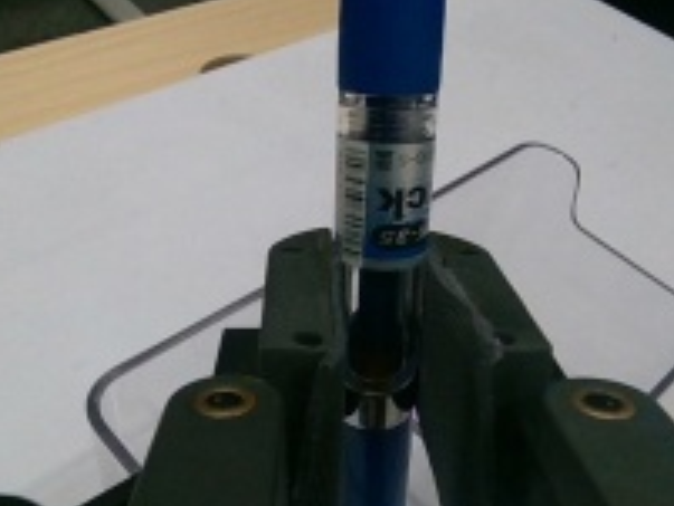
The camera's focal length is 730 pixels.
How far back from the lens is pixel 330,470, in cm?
8.0 cm, roughly.
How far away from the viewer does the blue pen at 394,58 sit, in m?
Roughly 0.081 m from the viewpoint.
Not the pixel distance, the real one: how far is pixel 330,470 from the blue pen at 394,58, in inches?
They're about 1.8 in apart.
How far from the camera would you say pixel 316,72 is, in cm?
Looks like 38.5 cm.
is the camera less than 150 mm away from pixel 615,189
no
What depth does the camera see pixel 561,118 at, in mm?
The camera is 388 mm from pixel 561,118.
